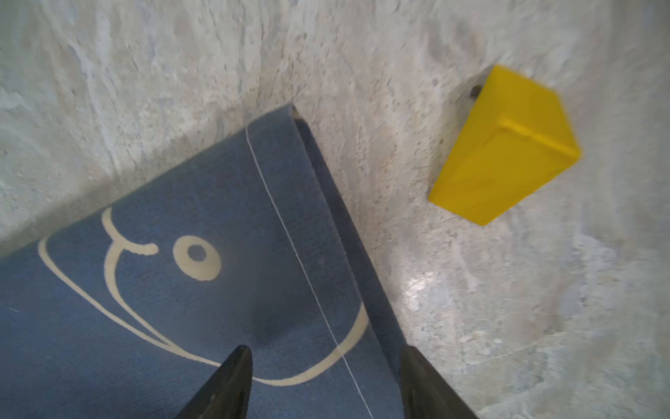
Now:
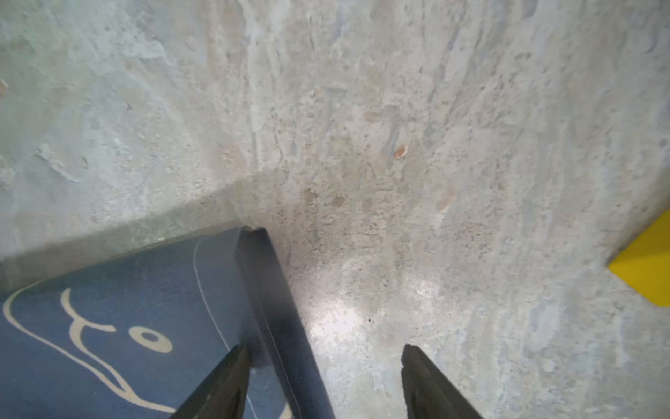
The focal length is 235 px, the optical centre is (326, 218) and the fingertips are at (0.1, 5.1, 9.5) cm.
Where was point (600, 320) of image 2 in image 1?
[441, 250]
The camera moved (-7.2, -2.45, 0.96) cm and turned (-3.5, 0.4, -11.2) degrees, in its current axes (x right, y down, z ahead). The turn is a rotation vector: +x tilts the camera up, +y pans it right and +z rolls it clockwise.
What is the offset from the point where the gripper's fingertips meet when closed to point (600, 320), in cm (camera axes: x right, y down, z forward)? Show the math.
Match in image 1: (441, 250)
Lens distortion: small
Corrected for the turn = (441, 250) rotated by (3.5, -0.4, 11.2) degrees = (431, 257)
Disparity in x = 431 - 600 = -169 px
Pixels from centre = 431 - 326 = 105 px
Depth = (focal length × move right - pixels from centre × move ahead) / disparity = (235 × (-7.2) - 105 × 0.96) / (-169) = (-1692 - 100.8) / (-169) = -1792.8 / (-169) = 10.6 cm
Right of the camera ≈ 12.4 cm
Down from the camera ≈ 4.3 cm
Offset = (right, down, depth) - fingertips = (12.4, 4.3, 10.6) - (0.1, 5.1, 9.5) = (12.3, -0.8, 1.1) cm
If I closed now, would that point be between the fingertips? no
